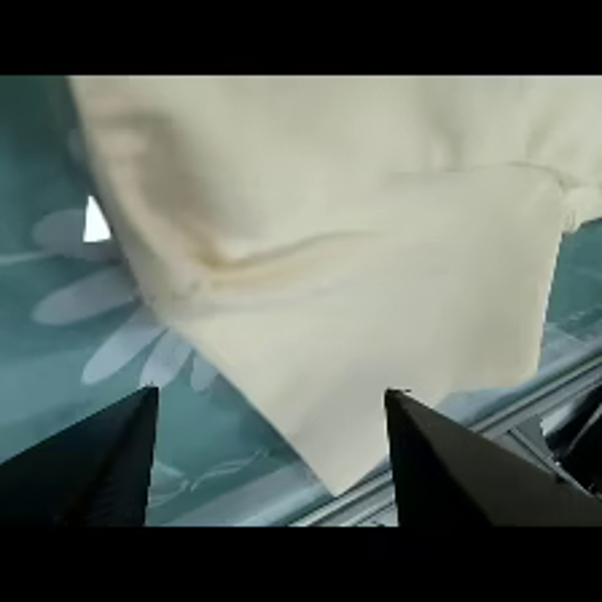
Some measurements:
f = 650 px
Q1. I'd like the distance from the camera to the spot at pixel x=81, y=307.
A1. around 7.8 in

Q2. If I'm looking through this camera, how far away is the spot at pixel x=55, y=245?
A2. around 7.1 in

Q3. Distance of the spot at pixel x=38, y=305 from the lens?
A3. around 7.5 in

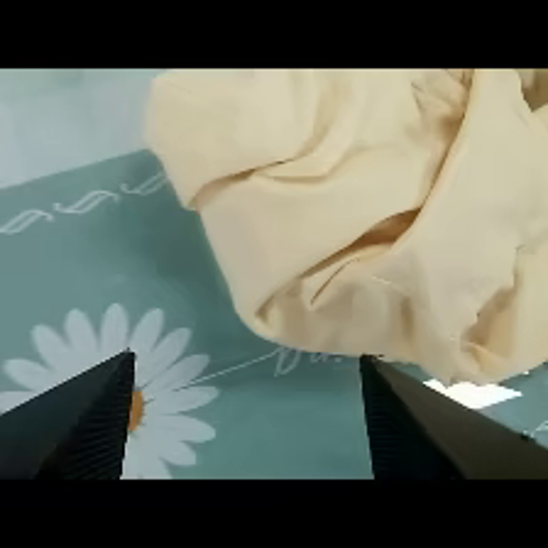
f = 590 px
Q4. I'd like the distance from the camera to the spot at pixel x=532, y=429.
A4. around 15.5 in

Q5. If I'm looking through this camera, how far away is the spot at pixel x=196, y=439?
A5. around 13.5 in

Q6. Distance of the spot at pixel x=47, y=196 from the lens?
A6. around 12.0 in

